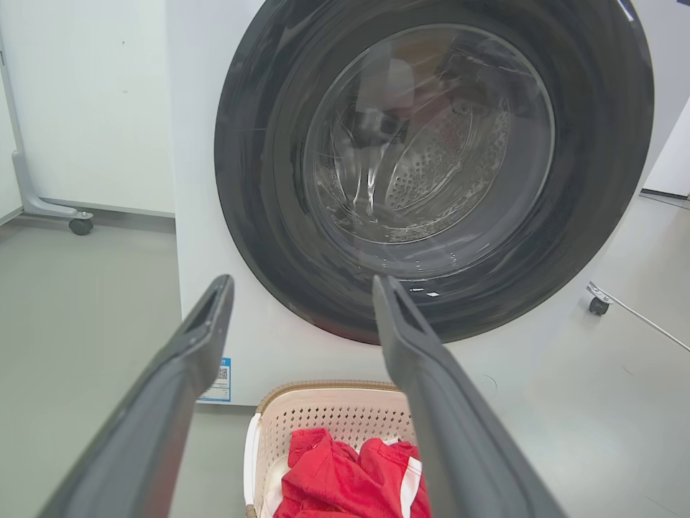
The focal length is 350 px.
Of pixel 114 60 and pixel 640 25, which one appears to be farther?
pixel 114 60

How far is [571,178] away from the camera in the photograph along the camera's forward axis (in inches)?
17.77

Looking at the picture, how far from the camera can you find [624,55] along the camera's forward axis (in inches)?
14.58

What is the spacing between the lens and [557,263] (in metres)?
0.493

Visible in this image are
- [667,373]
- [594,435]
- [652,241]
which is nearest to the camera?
[594,435]

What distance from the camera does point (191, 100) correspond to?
1.212 ft

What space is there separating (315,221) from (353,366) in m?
0.252

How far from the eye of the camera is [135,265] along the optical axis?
96.2cm

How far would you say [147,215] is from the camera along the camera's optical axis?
1.137 m

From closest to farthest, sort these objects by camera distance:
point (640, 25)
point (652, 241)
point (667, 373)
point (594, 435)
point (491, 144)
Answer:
point (640, 25) < point (491, 144) < point (594, 435) < point (667, 373) < point (652, 241)

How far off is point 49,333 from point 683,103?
3.617 feet

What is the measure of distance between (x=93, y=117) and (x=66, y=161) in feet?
0.598

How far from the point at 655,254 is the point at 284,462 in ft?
6.217

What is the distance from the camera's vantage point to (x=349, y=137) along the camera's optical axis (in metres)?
0.426

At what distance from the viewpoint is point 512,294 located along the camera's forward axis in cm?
50.9

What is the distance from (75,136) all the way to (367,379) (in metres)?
1.078

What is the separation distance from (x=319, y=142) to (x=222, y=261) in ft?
0.659

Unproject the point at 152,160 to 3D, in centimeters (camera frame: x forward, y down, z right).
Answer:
(100.7, -30.1, -58.3)

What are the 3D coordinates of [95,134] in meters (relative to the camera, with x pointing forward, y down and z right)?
(0.953, -0.371, -0.732)

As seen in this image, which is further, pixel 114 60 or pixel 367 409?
pixel 114 60

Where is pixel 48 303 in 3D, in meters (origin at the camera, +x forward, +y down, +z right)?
(0.742, 0.104, -0.709)

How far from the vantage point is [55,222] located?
105.9cm

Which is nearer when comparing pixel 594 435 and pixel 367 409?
pixel 367 409
